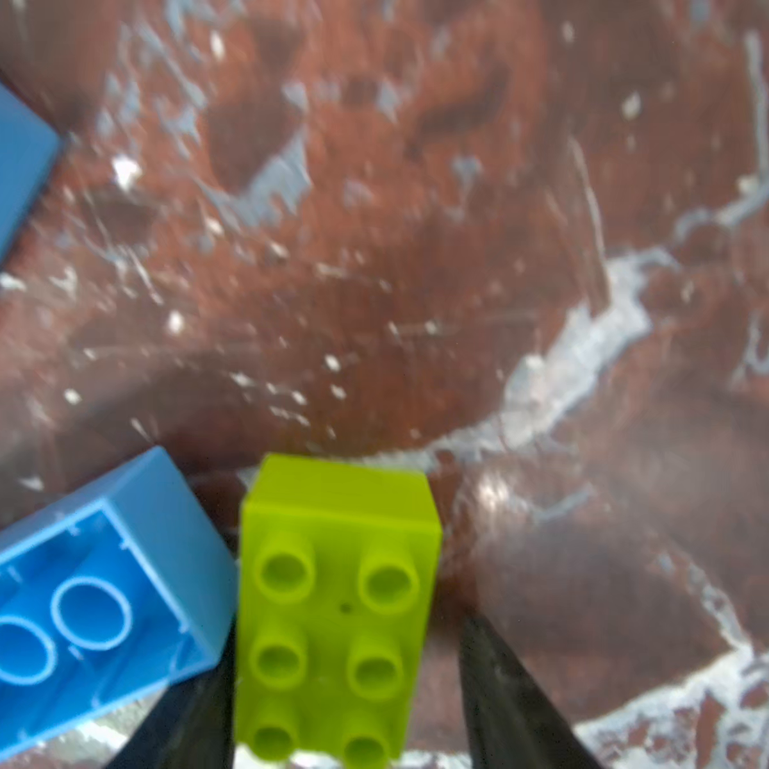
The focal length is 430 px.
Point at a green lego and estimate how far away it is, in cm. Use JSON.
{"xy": [343, 532], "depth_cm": 7.0}
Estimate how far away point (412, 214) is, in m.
0.075
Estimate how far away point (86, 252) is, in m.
0.078
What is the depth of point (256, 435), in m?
0.086
